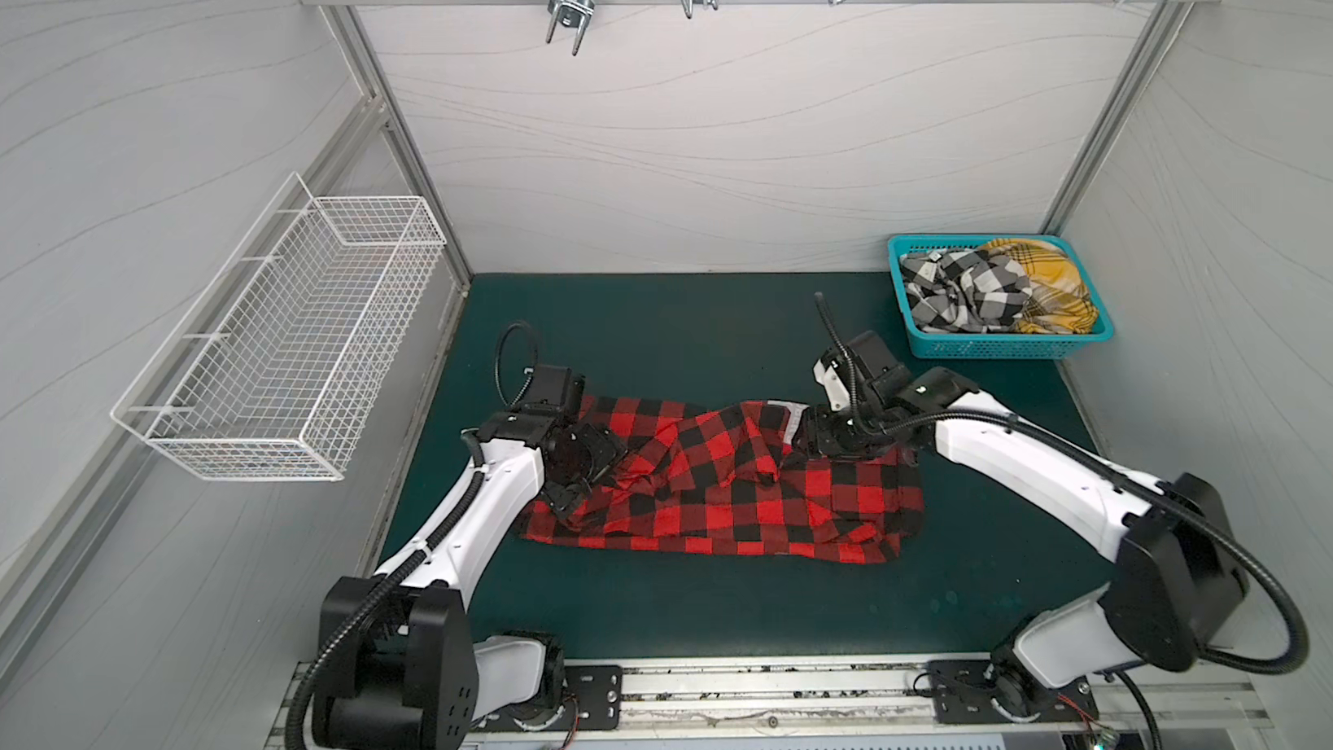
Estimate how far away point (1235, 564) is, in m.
0.47
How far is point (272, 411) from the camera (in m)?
0.66
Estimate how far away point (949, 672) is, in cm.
76.6
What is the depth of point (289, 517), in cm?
74.7
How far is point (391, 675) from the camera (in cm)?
42.6
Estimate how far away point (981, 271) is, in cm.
109.1
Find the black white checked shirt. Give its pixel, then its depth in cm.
(950, 290), 111.6 cm
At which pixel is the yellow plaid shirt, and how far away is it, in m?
(1059, 300), 1.053 m
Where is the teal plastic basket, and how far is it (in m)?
(994, 297), 1.066 m
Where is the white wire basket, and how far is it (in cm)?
(279, 369), 69.7 cm
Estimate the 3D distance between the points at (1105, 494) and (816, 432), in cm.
33.3
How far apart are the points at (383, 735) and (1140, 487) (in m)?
0.58
